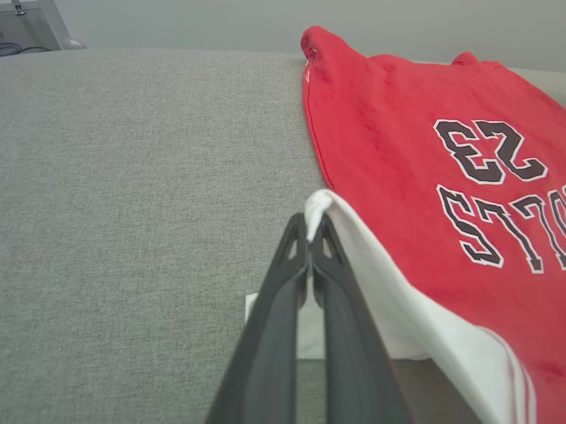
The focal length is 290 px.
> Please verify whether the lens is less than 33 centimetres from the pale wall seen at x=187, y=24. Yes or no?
No.
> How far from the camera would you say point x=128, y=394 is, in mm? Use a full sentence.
The depth of point x=128, y=394 is 142 millimetres.
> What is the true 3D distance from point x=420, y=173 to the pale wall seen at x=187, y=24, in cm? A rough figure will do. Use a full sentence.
The direct distance between point x=420, y=173 and the pale wall seen at x=187, y=24 works out to 53 centimetres.
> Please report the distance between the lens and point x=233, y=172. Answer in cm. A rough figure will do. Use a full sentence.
Measured from the camera, point x=233, y=172 is 22 centimetres away.
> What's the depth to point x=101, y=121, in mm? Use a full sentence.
The distance from the camera to point x=101, y=121 is 242 millimetres.
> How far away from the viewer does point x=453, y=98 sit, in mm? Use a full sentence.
From the lens, point x=453, y=98 is about 295 millimetres away.
